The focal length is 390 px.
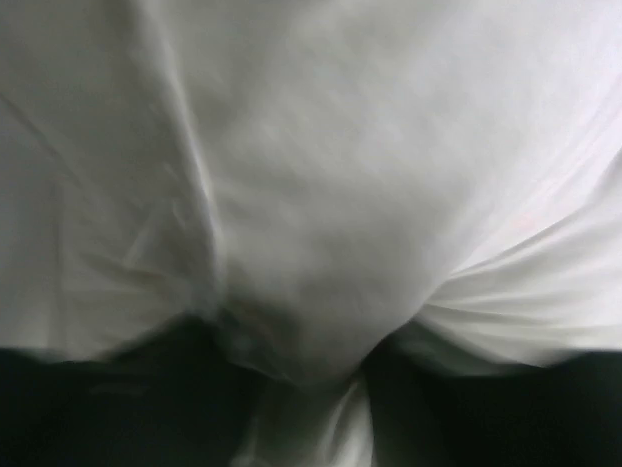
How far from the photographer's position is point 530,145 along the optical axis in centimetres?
10.2

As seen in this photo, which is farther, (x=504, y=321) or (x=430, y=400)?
(x=504, y=321)

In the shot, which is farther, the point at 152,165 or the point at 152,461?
the point at 152,165

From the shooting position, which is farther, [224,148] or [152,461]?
[224,148]

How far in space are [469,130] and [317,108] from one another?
0.128ft

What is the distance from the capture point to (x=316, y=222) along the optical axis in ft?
0.313

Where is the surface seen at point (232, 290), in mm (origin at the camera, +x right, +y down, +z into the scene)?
(-19, 14, 96)

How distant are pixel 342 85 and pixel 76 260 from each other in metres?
0.080

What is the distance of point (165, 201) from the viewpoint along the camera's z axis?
93mm

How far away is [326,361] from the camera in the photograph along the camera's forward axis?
3.93 inches

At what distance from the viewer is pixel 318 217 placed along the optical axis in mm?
95

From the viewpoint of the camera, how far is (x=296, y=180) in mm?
93

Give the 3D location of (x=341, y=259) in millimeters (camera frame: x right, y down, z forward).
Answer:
(8, 7, 98)

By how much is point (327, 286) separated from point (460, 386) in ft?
0.140

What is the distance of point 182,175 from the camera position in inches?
3.58

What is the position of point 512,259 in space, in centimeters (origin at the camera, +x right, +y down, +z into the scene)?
(5.7, 0.7, 11.0)

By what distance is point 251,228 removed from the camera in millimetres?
94

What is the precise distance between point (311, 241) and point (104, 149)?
55 millimetres

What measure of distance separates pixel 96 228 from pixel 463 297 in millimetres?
101

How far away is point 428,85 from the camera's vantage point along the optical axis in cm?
9.6
